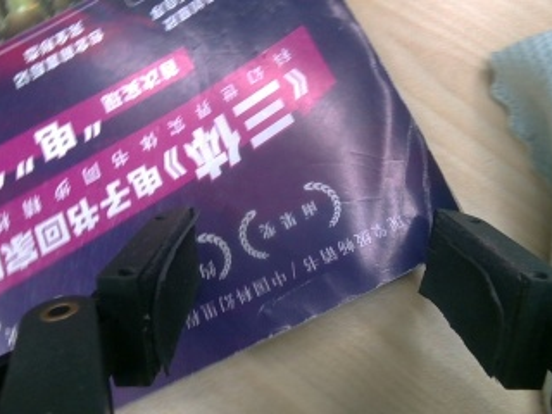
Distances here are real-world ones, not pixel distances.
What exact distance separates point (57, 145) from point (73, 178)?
14mm

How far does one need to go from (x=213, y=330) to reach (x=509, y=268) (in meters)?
0.072

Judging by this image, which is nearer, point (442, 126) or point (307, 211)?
point (307, 211)

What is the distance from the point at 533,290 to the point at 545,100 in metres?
0.084

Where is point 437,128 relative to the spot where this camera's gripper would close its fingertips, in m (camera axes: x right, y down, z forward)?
(0.044, -0.033, 0.012)

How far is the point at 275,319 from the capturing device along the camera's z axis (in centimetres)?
10.9

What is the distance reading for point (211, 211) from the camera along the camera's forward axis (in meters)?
0.101

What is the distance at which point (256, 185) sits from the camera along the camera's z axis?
101mm

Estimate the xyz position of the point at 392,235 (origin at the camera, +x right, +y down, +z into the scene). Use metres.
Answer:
(0.030, 0.007, 0.096)

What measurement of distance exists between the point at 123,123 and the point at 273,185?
0.061 meters

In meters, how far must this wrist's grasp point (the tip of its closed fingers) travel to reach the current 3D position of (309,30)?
0.060

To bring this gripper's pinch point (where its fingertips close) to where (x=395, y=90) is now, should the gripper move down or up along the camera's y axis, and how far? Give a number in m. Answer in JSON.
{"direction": "up", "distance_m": 0.040}

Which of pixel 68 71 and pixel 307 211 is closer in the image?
pixel 307 211

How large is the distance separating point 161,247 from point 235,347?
0.164 feet

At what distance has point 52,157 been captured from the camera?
12.6cm

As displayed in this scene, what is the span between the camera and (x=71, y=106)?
0.424ft

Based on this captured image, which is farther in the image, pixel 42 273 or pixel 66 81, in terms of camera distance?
pixel 66 81

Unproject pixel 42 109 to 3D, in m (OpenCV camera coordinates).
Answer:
(-0.081, -0.034, 0.130)

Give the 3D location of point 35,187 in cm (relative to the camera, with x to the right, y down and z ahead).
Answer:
(-8.0, -0.7, 12.4)

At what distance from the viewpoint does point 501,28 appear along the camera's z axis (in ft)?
0.436

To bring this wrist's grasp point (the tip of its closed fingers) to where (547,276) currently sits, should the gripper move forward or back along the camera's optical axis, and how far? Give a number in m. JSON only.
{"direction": "back", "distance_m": 0.050}

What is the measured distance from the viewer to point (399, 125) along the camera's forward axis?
101mm

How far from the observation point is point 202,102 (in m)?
0.125

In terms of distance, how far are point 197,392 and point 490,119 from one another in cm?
12.7

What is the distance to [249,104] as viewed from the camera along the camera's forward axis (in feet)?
0.354
